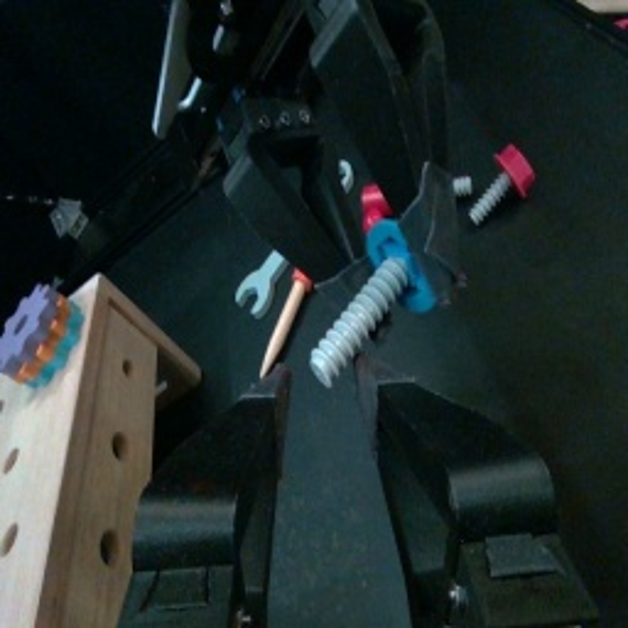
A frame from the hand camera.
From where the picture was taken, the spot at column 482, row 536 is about 7 cm away.
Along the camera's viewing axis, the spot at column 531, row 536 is 7 cm out.
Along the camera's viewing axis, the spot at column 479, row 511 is 7 cm out.
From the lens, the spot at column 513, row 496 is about 7 cm away.
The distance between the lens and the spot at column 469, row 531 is 7 cm.
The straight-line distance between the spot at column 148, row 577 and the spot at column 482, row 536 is 6 cm.
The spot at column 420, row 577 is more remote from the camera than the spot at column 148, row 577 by 3 cm.
